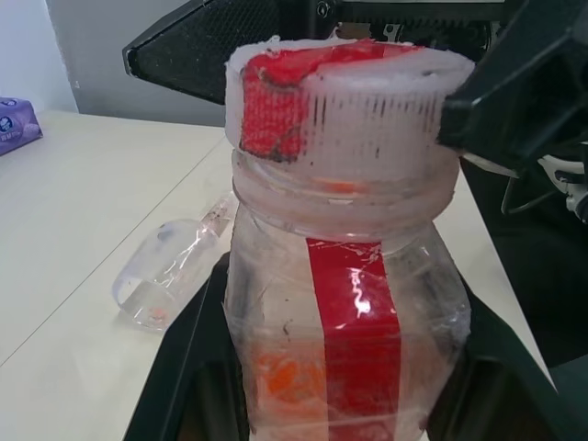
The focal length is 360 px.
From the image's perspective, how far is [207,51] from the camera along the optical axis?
0.091 m

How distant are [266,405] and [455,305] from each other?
3.7cm

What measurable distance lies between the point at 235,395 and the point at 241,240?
2.7 cm

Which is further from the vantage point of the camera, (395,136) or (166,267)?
(166,267)

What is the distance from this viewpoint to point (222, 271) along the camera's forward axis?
2.95 inches

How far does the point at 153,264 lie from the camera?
1.009 feet

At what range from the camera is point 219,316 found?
0.065m

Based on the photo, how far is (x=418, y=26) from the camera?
0.095 metres

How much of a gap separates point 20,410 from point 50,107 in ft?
2.381

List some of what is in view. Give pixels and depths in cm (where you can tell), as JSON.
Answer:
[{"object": "clear wine glass", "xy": [170, 276]}, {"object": "red label strip", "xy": [354, 339], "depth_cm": 5.6}]

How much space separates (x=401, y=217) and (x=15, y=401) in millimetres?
293

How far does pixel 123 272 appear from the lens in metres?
0.289

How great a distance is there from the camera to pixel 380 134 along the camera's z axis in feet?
0.176

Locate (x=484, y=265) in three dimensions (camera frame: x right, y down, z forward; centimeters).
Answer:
(17.7, 4.3, 34.6)

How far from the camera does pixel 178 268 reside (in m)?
0.319

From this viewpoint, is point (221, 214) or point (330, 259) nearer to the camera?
point (330, 259)

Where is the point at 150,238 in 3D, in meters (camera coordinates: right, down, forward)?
(-0.129, 0.015, 0.310)

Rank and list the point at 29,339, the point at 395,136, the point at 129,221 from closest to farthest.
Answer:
the point at 395,136 < the point at 29,339 < the point at 129,221
